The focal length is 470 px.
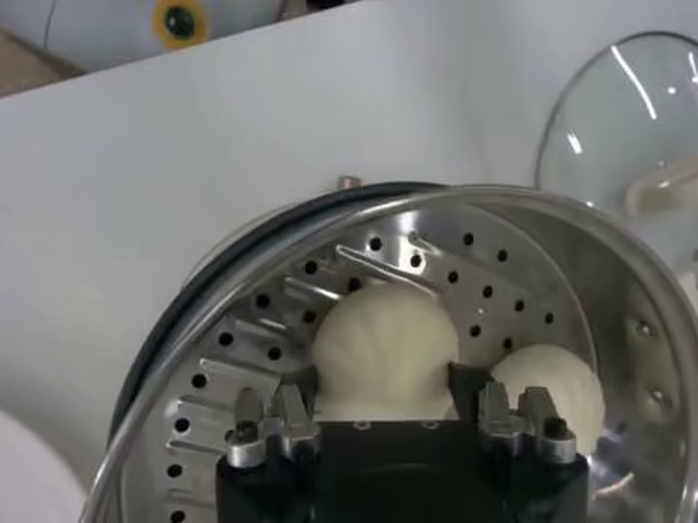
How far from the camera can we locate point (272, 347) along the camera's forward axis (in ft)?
0.78

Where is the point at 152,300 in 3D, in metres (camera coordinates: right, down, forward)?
(-0.143, 0.029, 0.346)

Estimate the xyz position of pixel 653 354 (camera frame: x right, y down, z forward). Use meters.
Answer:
(0.163, 0.050, 0.243)

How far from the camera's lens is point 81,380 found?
33.8 cm

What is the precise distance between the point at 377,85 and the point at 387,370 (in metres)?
0.25

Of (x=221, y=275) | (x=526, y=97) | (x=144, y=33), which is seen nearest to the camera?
(x=221, y=275)

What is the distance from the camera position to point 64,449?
0.34 m

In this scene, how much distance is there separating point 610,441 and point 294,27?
1.181ft

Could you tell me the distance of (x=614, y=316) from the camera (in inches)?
10.18

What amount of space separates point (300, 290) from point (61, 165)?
20.4 centimetres

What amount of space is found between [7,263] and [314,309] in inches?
8.81

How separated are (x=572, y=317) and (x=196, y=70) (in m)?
0.30

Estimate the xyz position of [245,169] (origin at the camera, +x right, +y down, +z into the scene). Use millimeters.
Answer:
(-78, -69, 355)

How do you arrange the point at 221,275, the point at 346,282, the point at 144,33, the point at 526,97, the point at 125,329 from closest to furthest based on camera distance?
the point at 221,275 → the point at 346,282 → the point at 125,329 → the point at 526,97 → the point at 144,33

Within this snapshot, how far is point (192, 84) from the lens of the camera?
1.110 feet

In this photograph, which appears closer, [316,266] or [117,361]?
[316,266]

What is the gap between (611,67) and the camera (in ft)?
1.46

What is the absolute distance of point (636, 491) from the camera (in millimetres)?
270

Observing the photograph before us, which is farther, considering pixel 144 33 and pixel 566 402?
pixel 144 33

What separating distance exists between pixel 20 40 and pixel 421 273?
901mm

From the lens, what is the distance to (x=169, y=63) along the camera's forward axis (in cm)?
33.3

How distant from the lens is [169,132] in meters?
0.34
